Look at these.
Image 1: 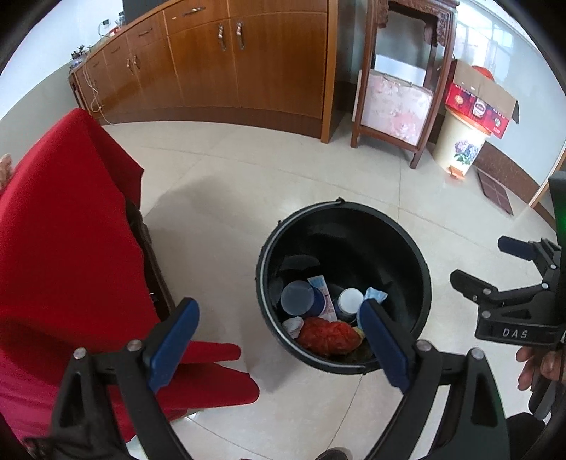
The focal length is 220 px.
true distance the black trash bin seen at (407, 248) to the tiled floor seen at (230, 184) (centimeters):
59.1
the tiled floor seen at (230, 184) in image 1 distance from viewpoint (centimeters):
71.0
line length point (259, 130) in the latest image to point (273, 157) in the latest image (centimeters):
23.8
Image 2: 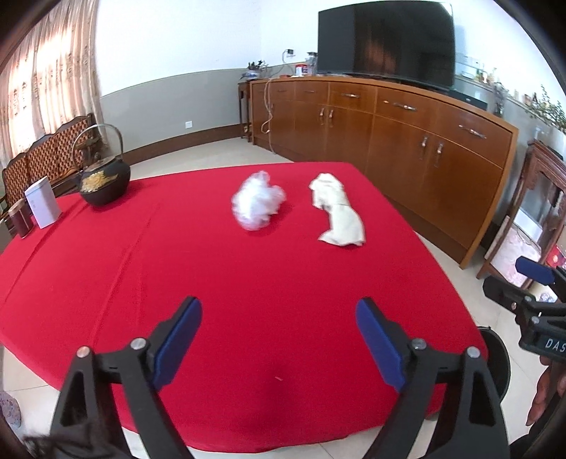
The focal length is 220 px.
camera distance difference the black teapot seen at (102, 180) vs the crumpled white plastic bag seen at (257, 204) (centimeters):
6.5
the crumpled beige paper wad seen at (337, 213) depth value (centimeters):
27.9
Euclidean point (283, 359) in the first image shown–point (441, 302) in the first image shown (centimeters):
44.8
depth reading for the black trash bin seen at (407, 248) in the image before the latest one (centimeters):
28.6
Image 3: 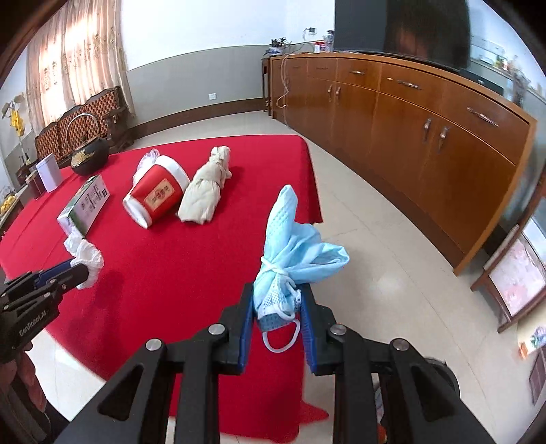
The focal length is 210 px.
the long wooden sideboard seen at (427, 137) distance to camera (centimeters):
65.4
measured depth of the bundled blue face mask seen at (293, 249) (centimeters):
12.1
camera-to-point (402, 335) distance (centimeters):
53.9
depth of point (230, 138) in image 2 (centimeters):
257.1
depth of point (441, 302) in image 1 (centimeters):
45.0
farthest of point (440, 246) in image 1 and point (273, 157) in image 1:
point (273, 157) in image 1
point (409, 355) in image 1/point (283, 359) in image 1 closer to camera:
point (409, 355) in image 1
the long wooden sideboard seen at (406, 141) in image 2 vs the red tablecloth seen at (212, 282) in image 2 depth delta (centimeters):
65.5
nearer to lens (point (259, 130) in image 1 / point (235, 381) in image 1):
point (235, 381) in image 1
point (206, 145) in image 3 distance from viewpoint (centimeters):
43.9
